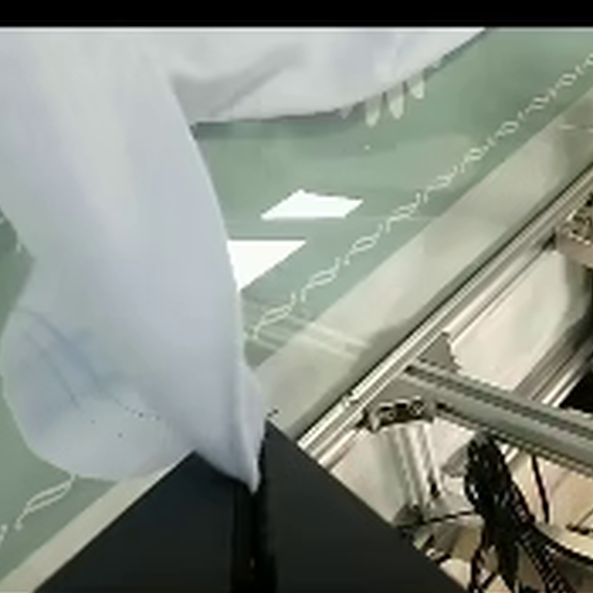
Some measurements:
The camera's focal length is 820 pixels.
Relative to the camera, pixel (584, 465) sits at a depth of 421 mm.
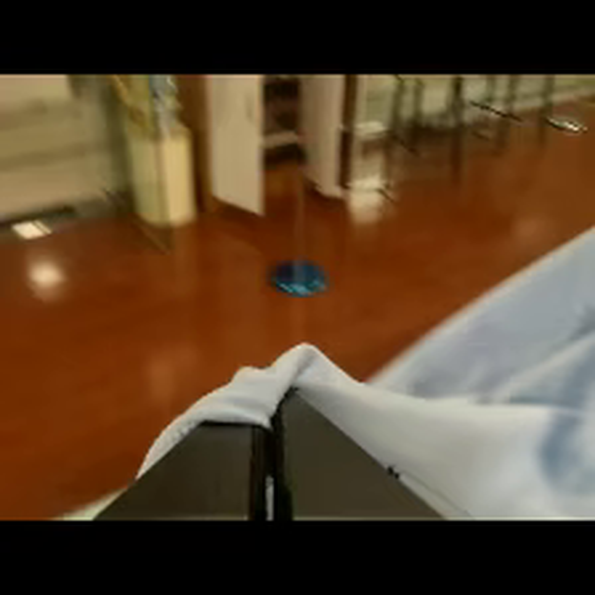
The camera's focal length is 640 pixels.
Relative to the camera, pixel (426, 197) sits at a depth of 2629 mm.
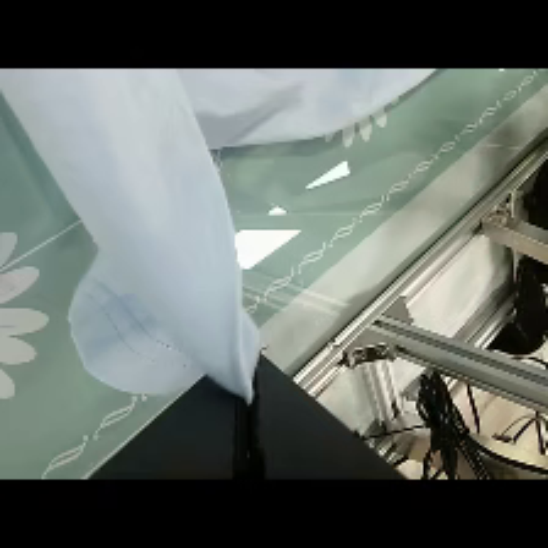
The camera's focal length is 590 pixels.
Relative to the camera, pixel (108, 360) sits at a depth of 327 mm.
